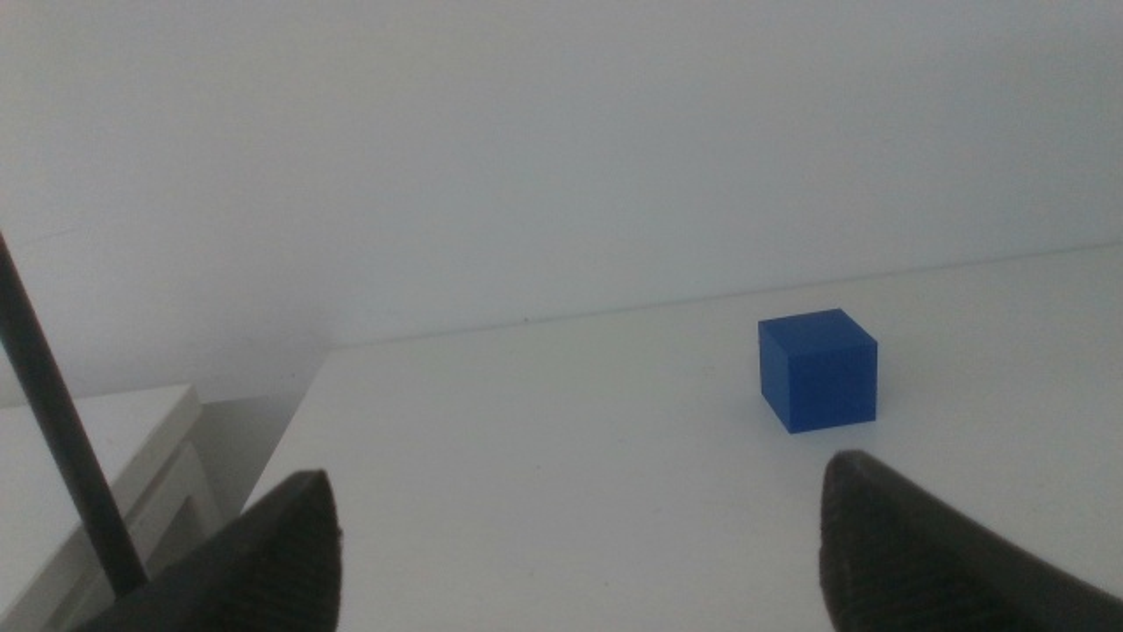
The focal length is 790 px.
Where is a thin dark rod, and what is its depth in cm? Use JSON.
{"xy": [32, 353], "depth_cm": 36.6}
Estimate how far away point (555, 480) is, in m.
0.431
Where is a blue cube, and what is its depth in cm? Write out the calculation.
Location: (816, 348)
Opposite edges: (762, 379), (876, 361)
Size in pixels = √((876 − 762)² + (379 − 361)²) = 115 px
True size ≈ 6.3 cm
Distance from the camera = focal length × true size / size in pixels = 790 × 6.3 / 115 = 43.3 cm
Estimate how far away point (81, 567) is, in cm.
42.1
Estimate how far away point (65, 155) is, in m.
0.566
